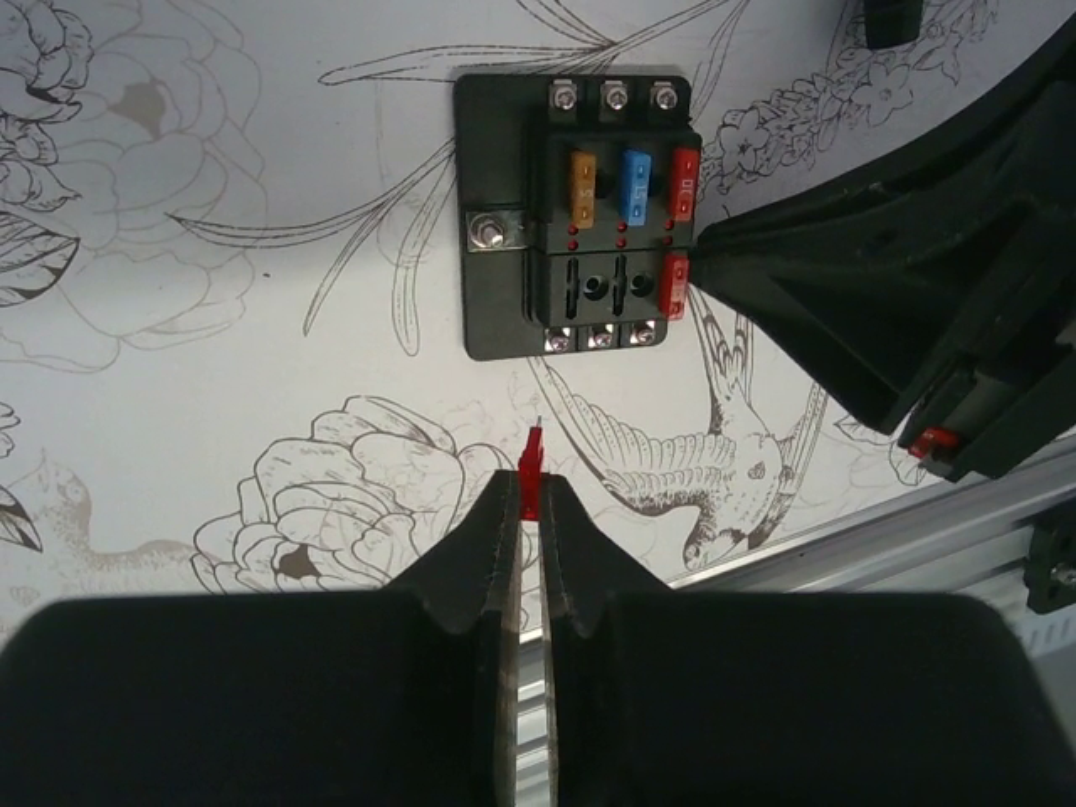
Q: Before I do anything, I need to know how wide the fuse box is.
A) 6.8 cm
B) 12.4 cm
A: A) 6.8 cm
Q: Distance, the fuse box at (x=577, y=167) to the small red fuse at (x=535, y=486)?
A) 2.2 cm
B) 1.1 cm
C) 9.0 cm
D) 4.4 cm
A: C) 9.0 cm
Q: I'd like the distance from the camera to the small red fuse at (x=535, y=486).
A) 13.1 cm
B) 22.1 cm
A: A) 13.1 cm
